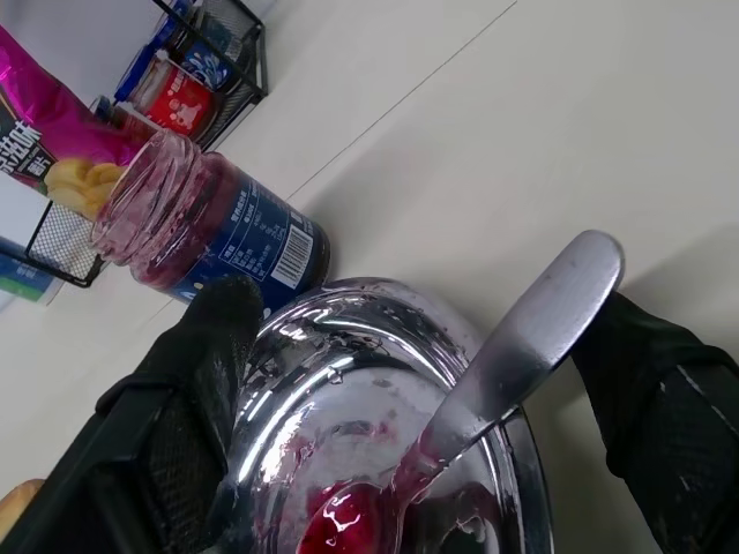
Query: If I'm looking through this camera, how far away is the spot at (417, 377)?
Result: 5.2 inches
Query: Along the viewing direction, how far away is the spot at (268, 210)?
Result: 7.5 inches
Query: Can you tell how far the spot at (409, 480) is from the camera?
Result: 4.2 inches
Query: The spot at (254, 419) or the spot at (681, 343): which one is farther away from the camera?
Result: the spot at (254, 419)
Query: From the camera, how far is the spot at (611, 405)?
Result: 3.0 inches
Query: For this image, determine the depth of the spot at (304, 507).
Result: 5.7 inches
